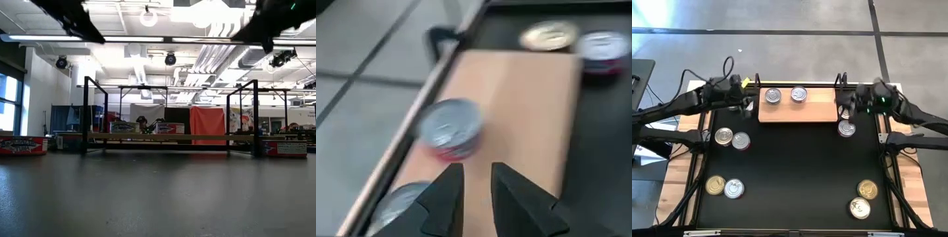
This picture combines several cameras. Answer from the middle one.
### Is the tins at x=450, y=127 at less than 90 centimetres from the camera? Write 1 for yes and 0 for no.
1

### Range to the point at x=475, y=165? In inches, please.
approx. 15.3 inches

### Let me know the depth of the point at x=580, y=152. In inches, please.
approx. 16.8 inches

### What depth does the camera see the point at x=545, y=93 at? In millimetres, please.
approx. 452 millimetres

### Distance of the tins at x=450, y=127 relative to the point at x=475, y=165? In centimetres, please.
approx. 5.8 centimetres

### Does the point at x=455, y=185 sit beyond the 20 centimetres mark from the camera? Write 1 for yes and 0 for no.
0

